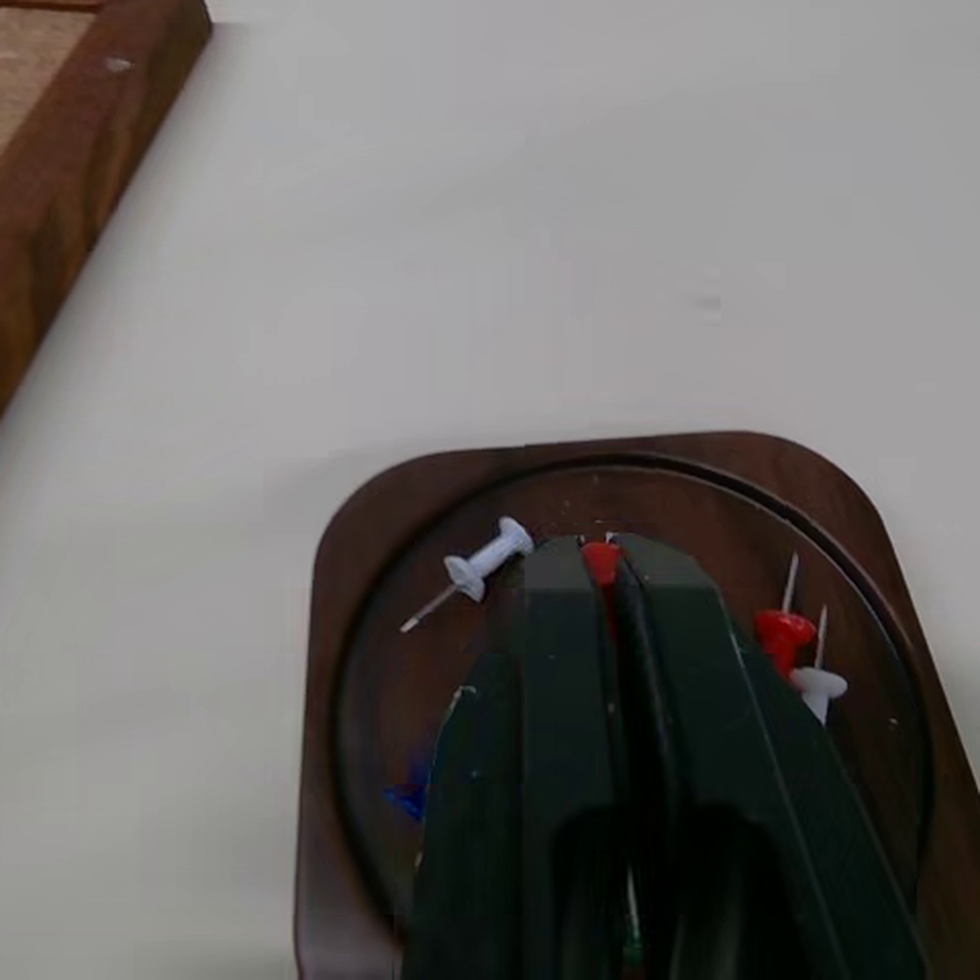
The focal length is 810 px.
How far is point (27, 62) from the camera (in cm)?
18.7
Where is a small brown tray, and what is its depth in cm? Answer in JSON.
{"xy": [736, 499], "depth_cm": 13.2}
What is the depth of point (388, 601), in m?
0.123
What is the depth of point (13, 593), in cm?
13.1
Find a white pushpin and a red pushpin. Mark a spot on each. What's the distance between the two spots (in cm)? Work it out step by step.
White pushpin: pixel (468, 572), depth ≈ 12.4 cm
Red pushpin: pixel (785, 631), depth ≈ 11.6 cm
Offset across the image ≈ 4.7 cm
Depth offset = 12.4 − 11.6 = 0.8 cm
Total distance = √(offset across the image² + depth offset²) = √(4.7² + 0.8²) = 4.8 cm
